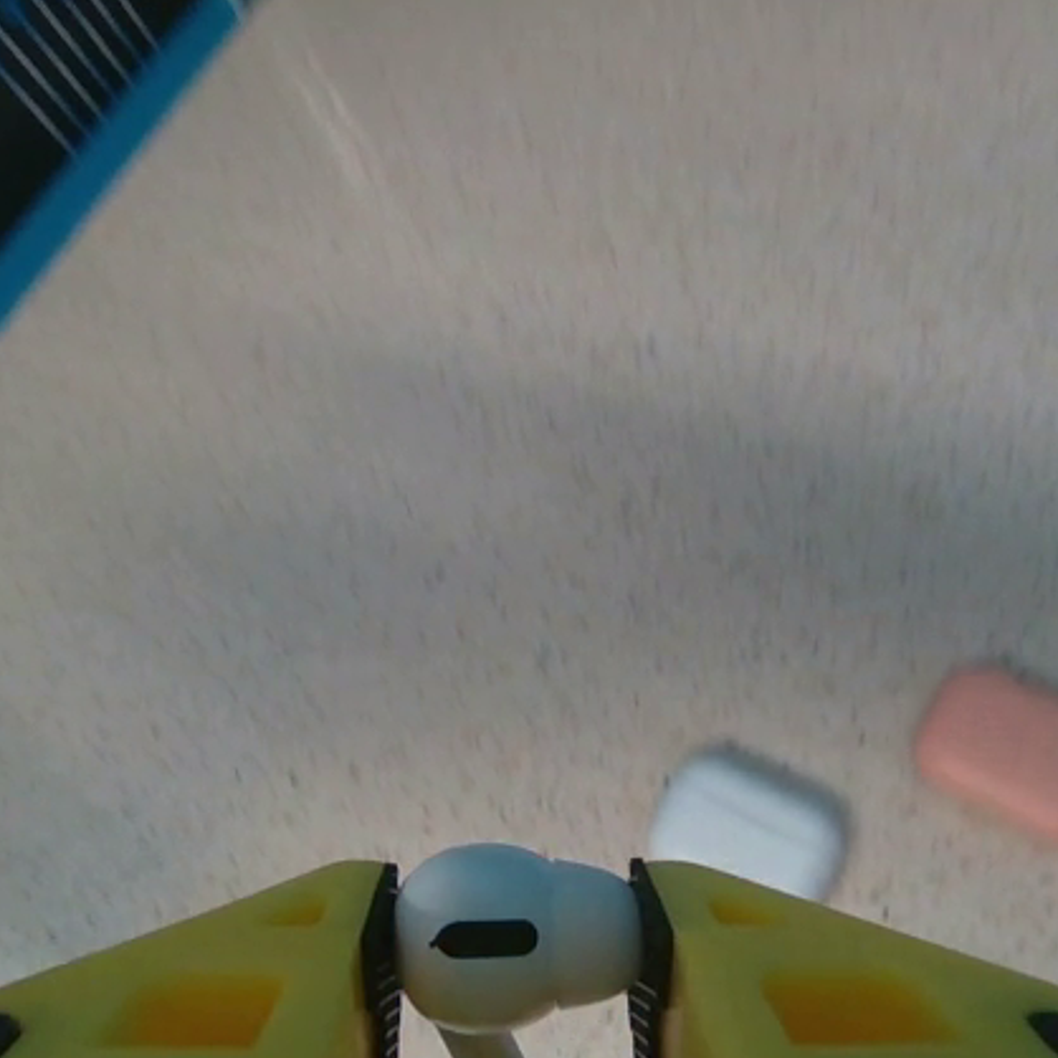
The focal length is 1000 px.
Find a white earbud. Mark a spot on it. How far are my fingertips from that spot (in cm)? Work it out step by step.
Where the fingertips would meet: at (514, 912), depth ≈ 9.3 cm
White earbud: at (510, 937), depth ≈ 8.0 cm
Forward = object depth - fingertip depth = 8.0 - 9.3 = -1.3 cm
Right of the fingertips ≈ -0.1 cm
Down from the fingertips ≈ -0.3 cm
Straight-line distance = sqrt(forward^2 + right^2 + down^2) = sqrt((-1.3)^2 + (-0.1)^2 + (-0.3)^2) = 1.3 cm
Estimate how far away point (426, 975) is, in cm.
8.1
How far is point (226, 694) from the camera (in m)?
0.441
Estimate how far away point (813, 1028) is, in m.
0.070
